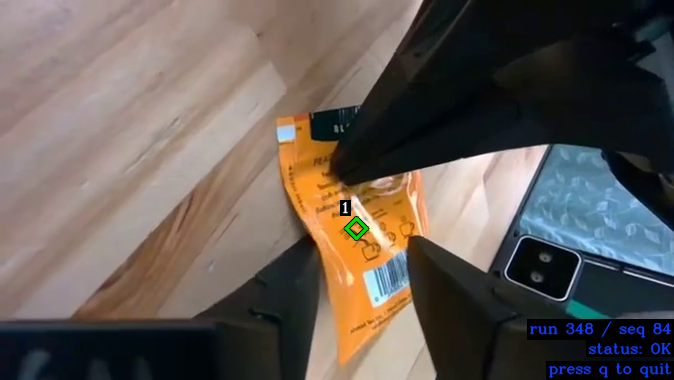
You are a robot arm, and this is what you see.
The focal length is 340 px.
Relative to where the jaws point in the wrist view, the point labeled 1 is 0.7 cm up.
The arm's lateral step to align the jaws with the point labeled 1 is 0.5 cm left.
